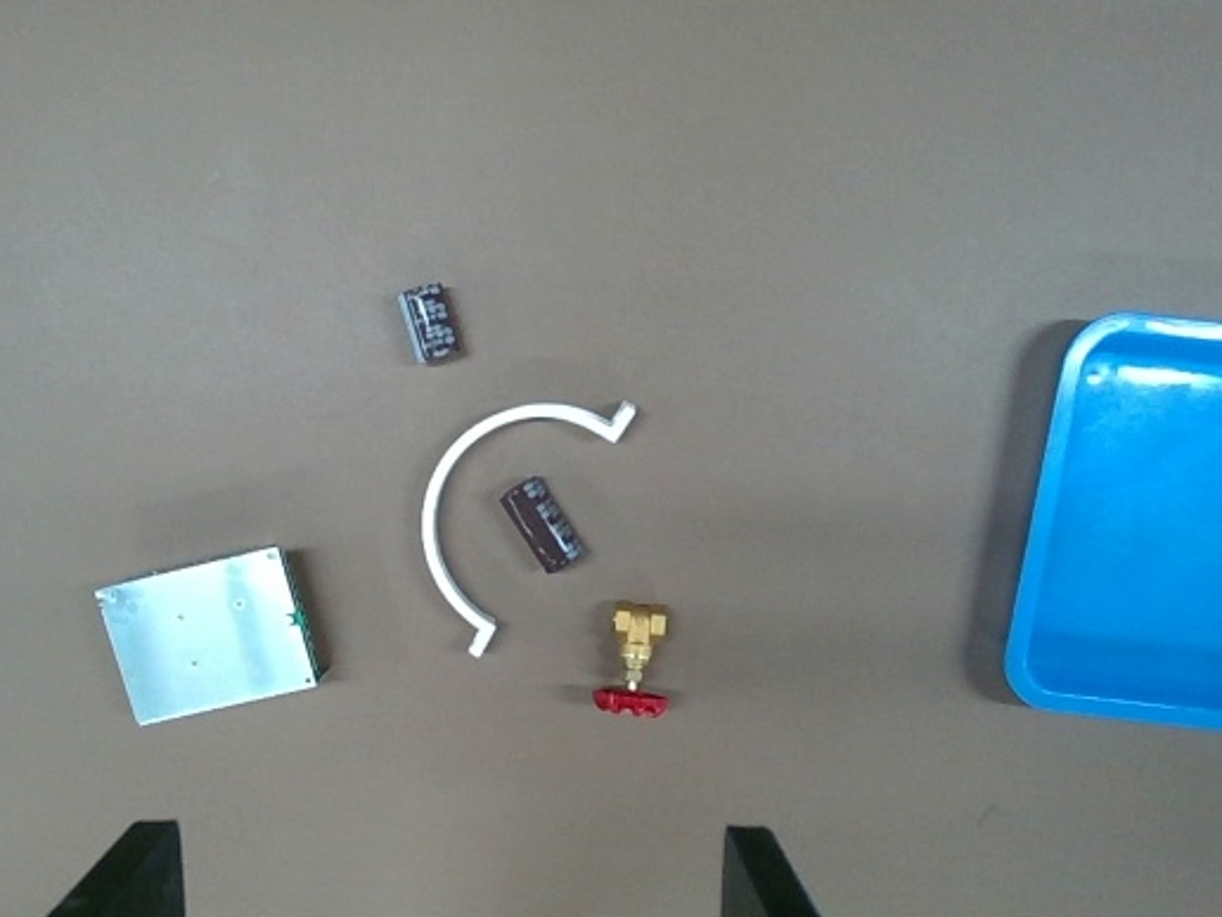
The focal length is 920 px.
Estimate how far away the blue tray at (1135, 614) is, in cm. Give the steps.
Physical size ≈ 26.7 cm
Opposite edges: (1133, 313), (1133, 719)
Size in pixels = 719 - 313 = 406 px
Distance from the camera = focal length × physical size / size in pixels = 920 × 26.7 / 406 = 60.5 cm
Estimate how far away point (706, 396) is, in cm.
62.0
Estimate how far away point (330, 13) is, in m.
0.589
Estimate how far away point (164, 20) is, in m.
0.592
